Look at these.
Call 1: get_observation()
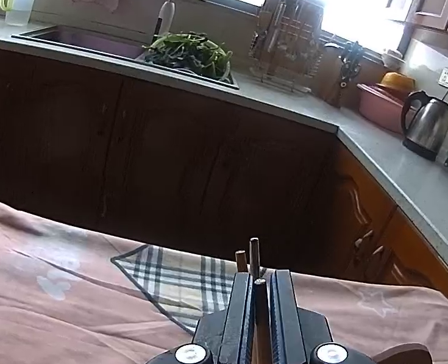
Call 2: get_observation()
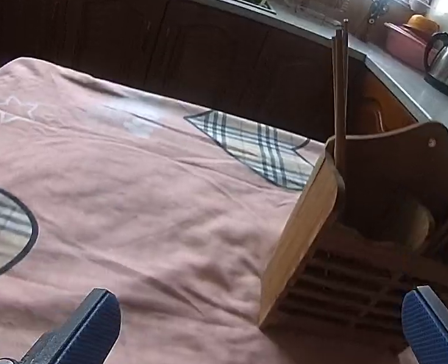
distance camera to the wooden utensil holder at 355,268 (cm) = 23
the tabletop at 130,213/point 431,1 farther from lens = point 431,1
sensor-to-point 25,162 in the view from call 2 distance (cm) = 33
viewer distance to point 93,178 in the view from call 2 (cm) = 35
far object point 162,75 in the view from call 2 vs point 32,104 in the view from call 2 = point 162,75 in the view from call 2
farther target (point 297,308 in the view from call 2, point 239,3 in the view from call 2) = point 239,3 in the view from call 2
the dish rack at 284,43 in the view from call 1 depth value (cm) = 142
